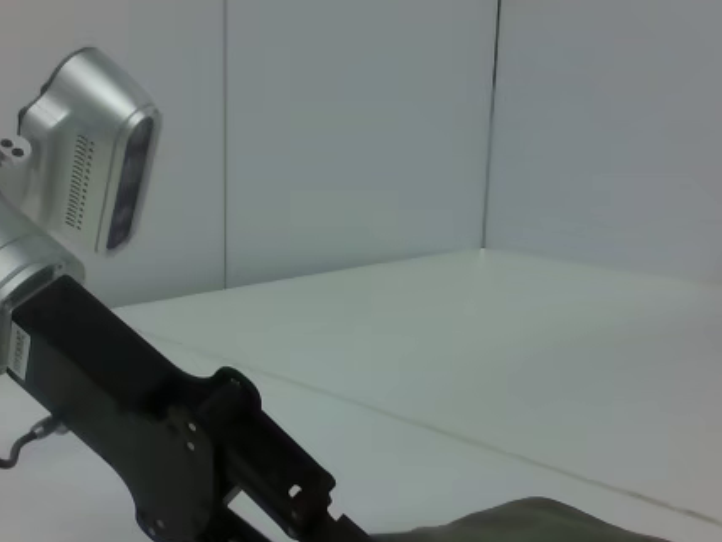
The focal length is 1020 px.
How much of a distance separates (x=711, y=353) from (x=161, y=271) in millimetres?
525

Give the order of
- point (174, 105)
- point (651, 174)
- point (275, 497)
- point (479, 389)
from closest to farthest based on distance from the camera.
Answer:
point (275, 497)
point (479, 389)
point (174, 105)
point (651, 174)

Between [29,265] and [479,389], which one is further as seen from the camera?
[479,389]

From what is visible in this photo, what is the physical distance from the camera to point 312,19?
1.105 metres

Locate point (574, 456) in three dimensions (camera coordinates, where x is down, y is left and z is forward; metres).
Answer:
(0.112, -0.128, 0.623)

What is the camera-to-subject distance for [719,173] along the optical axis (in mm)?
1137

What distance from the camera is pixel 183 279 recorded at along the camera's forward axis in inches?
41.56

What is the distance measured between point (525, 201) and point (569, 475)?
738 millimetres

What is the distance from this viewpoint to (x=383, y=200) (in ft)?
4.012

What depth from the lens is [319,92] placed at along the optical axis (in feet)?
3.701

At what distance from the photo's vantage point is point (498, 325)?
3.141 ft

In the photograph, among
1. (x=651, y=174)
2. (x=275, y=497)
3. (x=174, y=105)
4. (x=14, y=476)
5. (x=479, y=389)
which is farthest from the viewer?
(x=651, y=174)

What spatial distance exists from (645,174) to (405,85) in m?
0.292

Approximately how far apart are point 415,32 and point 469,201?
23.4 cm

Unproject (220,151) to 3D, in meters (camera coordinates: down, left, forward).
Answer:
(-0.124, 0.146, 1.056)

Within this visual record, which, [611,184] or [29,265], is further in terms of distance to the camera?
[611,184]

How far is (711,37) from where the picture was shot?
44.27 inches

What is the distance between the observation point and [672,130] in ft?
3.822

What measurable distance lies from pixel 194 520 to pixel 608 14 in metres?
0.976

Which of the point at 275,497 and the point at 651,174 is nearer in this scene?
the point at 275,497

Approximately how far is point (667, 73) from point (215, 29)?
501mm

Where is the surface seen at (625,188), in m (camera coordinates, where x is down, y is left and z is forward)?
(-0.095, -0.304, 1.211)

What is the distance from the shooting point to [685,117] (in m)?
1.152
